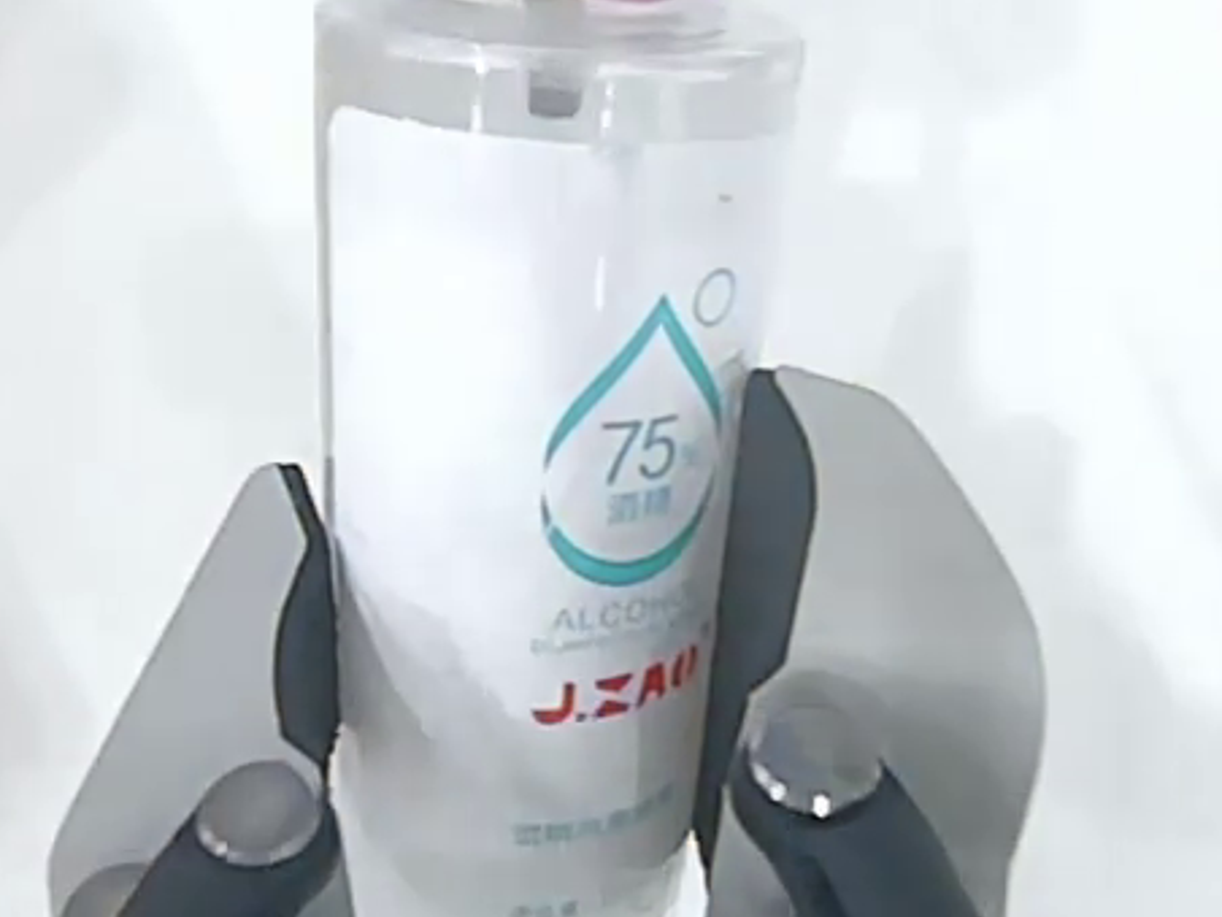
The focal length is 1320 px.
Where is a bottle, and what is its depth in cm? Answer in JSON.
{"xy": [550, 125], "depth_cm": 8.7}
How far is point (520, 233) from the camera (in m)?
0.09
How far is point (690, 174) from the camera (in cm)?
9.0
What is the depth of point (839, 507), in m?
0.10
